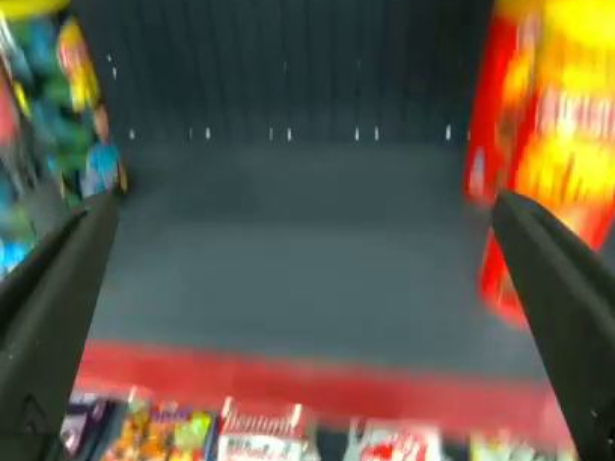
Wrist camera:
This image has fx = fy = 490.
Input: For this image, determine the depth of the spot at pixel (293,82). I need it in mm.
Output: The depth is 523 mm.
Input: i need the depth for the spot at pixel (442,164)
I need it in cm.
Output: 52.2 cm.
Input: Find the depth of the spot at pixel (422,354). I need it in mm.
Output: Around 346 mm.
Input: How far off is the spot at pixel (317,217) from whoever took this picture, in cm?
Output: The camera is 46.3 cm from the spot at pixel (317,217).
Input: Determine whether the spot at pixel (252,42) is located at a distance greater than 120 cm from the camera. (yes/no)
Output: No
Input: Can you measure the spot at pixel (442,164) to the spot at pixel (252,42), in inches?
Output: I'd say 9.2 in.
